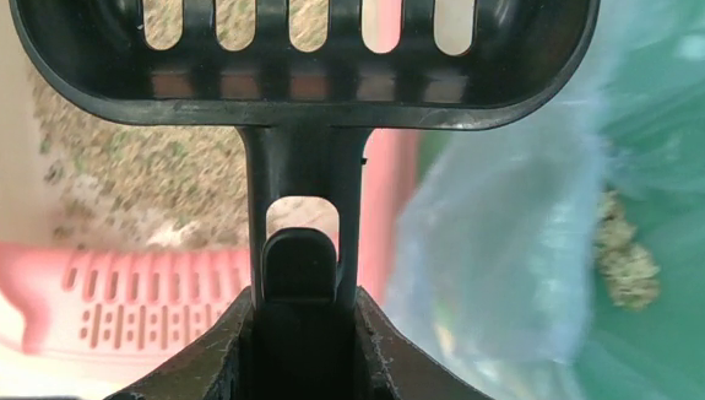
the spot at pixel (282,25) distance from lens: 114 millimetres.
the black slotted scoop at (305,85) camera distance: 106 millimetres.
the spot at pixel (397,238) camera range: 227 millimetres.
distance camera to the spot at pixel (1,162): 369 millimetres.
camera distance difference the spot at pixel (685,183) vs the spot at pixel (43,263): 50 millimetres.
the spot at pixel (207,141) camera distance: 383 millimetres.
